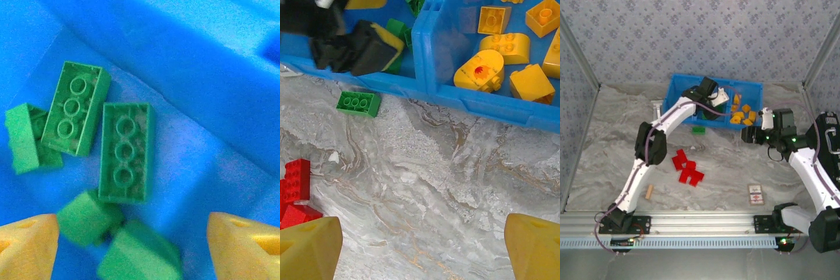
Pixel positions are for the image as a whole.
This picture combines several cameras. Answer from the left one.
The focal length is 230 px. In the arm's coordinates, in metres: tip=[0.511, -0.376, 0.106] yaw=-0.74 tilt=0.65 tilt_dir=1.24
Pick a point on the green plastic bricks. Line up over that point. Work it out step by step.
Green plastic bricks: at (125, 152)
Going straight down, the gripper lands at: (161, 204)
Gap right in the image ≈ -0.020 m
Gap up in the image ≈ 0.036 m
Image right, in the arm's axes = (cos(yaw), sin(yaw)) = (cos(-0.74), sin(-0.74)) = (0.738, -0.674)
Image up, in the arm's axes = (-sin(yaw), cos(yaw)) = (0.674, 0.738)
Move = gap right × image right + gap up × image up = -0.020 × (0.738, -0.674) + 0.036 × (0.674, 0.738) = (0.010, 0.040) m
Target = tip + move = (0.511, -0.376) + (0.010, 0.040) = (0.521, -0.336) m
Distance to move = √(0.010² + 0.040²) = 0.041 m
Already lined up (within 0.02 m)? 0.041 ≥ 0.02, so no
